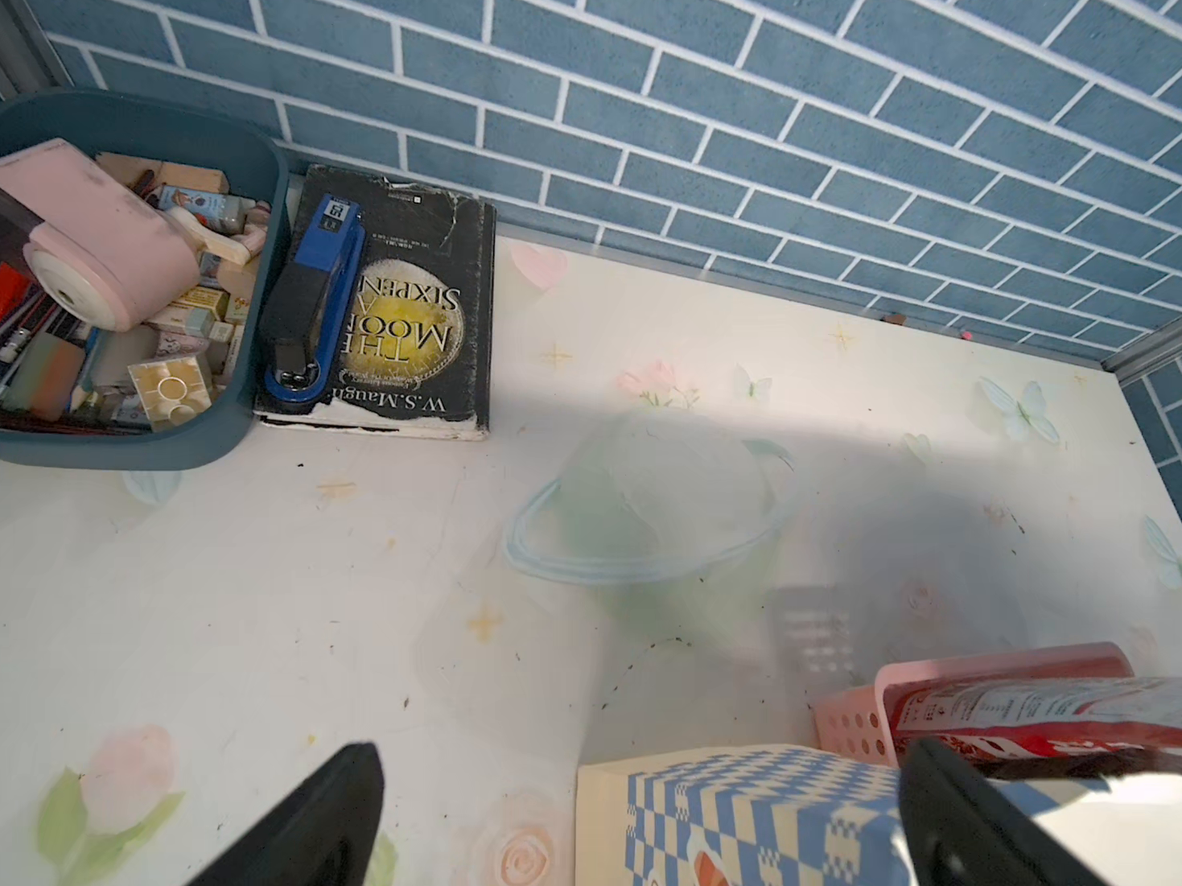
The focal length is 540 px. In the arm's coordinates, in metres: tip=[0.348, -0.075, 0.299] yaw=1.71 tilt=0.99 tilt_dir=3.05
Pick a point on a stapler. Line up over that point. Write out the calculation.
Stapler: at (298, 322)
Spot straight below the gripper: (485, 747)
Gap right in the picture ≈ -0.147 m
Gap up in the picture ≈ 0.218 m
Picture right, in the arm's axes = (cos(yaw), sin(yaw)) = (cos(1.71), sin(1.71)) = (-0.139, 0.990)
Picture up, in the arm's axes = (-sin(yaw), cos(yaw)) = (-0.990, -0.139)
Move = gap right × picture right + gap up × picture up = -0.147 × (-0.139, 0.990) + 0.218 × (-0.990, -0.139) = (-0.195, -0.176) m
New position = tip + move = (0.348, -0.075) + (-0.195, -0.176) = (0.153, -0.251) m
Length of the move = √((-0.195)² + (-0.176)²) = 0.263 m
Already lined up (within 0.02 m)? 0.263 ≥ 0.02, so no
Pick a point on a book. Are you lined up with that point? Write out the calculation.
Book: at (411, 362)
Spot straight below the gripper: (485, 747)
Gap right in the picture ≈ -0.087 m
Gap up in the picture ≈ 0.237 m
Picture right, in the arm's axes = (cos(yaw), sin(yaw)) = (cos(1.71), sin(1.71)) = (-0.139, 0.990)
Picture up, in the arm's axes = (-sin(yaw), cos(yaw)) = (-0.990, -0.139)
Move = gap right × picture right + gap up × picture up = -0.087 × (-0.139, 0.990) + 0.237 × (-0.990, -0.139) = (-0.223, -0.119) m
New position = tip + move = (0.348, -0.075) + (-0.223, -0.119) = (0.125, -0.194) m
Length of the move = √((-0.223)² + (-0.119)²) = 0.253 m
Lined up (within 0.02 m)? 0.253 ≥ 0.02, so no
